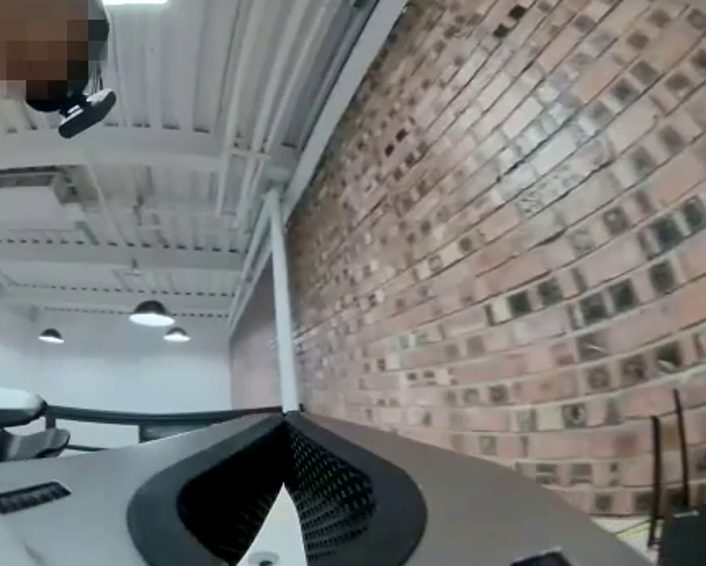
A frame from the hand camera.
Q1. camera to pixel (263, 141) distance pls
Measure in m.
A1. 1.51

Q2. which is nearer, pixel (308, 332) or pixel (95, 442)
A2. pixel (308, 332)

Q3. Estimate depth: pixel (406, 274). Measure in m.
A3. 0.87

